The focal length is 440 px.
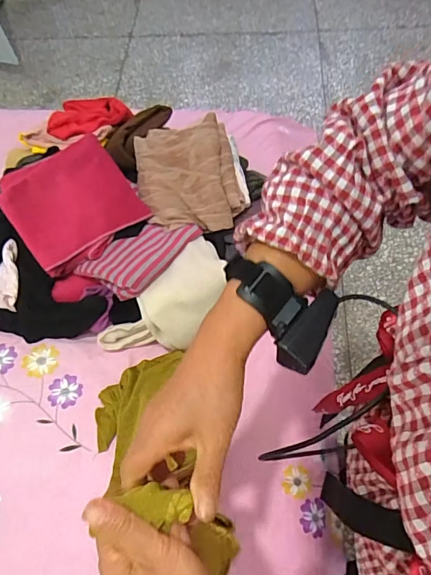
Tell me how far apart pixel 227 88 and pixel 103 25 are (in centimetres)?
78.9

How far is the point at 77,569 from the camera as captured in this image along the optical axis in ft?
2.18

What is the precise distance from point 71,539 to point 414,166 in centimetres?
69.8

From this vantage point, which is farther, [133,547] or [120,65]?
[120,65]

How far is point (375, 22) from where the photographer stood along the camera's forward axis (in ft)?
6.83

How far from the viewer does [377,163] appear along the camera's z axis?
0.33 metres

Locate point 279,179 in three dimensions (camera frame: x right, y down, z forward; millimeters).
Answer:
(53, -90, 365)

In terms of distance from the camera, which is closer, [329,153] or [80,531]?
[329,153]

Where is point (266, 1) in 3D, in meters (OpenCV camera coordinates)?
(0.252, -1.422, 2.185)

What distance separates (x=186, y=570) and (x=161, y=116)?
35.21 inches

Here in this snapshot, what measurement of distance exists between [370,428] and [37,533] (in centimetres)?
60.0

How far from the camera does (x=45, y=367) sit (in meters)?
0.82

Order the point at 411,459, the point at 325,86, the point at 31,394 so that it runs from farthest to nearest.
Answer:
the point at 325,86 → the point at 31,394 → the point at 411,459

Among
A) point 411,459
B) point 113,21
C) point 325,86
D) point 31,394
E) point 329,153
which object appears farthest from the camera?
point 113,21

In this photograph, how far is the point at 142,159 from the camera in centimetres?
88.8

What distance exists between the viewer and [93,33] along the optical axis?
2.17 metres

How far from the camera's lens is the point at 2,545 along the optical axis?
68.3 cm

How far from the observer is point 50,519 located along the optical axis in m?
0.69

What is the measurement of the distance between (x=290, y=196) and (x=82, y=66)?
2.03 meters

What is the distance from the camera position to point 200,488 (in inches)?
12.37

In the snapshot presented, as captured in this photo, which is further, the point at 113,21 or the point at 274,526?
the point at 113,21

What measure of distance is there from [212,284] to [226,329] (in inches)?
15.69

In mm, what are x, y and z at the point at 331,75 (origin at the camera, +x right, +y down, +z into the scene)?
(504, -921, 1910)
